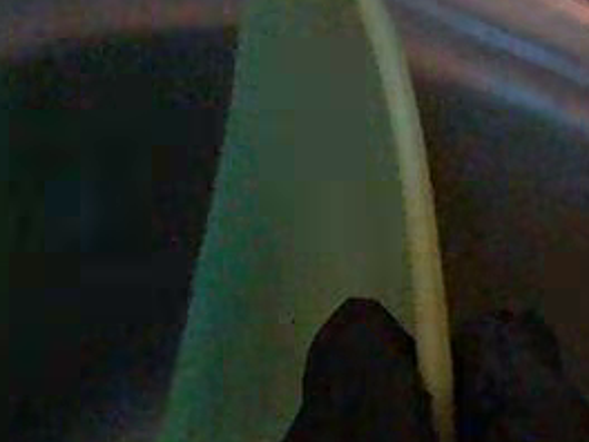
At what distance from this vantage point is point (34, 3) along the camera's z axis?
240mm

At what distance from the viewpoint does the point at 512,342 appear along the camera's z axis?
81mm

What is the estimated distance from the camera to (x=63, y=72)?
24.6 cm

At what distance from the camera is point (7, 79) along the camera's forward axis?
0.231 meters

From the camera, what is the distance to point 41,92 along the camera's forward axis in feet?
0.793

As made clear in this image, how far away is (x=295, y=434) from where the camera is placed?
0.074 m

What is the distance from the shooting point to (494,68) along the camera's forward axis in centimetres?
28.6

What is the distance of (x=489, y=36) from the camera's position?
0.955 ft

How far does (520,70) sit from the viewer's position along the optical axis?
0.935ft
